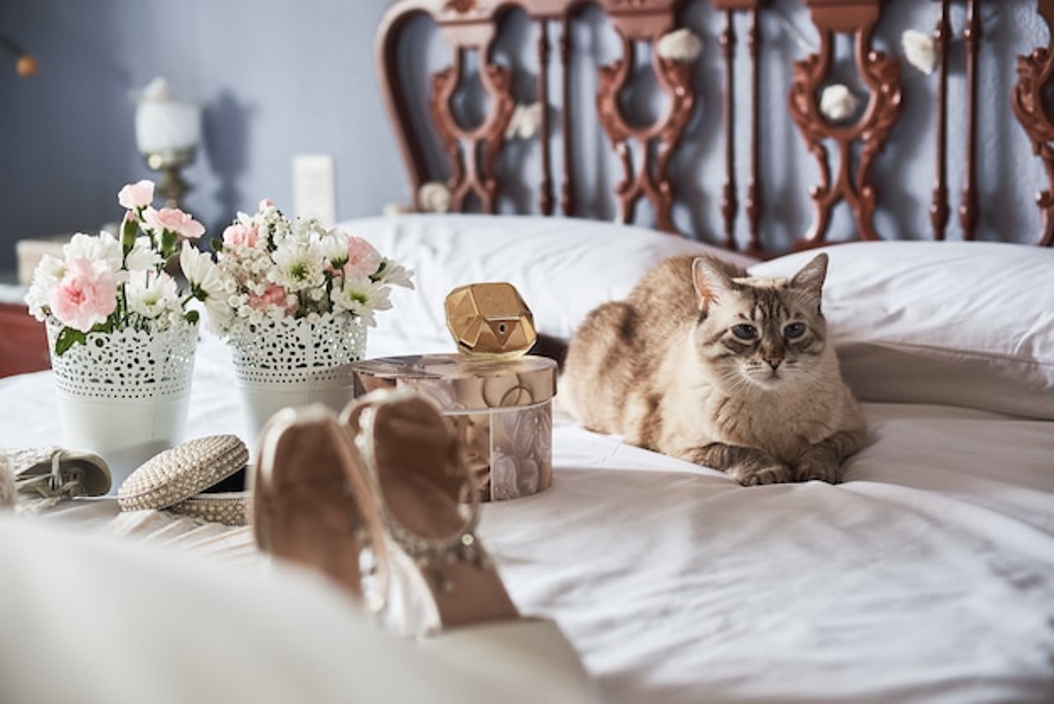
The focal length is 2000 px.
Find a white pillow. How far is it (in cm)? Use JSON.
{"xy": [516, 258], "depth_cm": 239.3}
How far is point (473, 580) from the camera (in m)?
1.450
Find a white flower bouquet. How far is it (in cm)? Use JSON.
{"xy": [295, 272], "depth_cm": 183.2}
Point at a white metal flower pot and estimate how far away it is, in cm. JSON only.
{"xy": [125, 393], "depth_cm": 181.7}
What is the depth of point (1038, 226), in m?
2.309
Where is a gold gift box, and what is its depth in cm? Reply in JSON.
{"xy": [484, 411], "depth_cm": 177.3}
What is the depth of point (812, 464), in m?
1.838
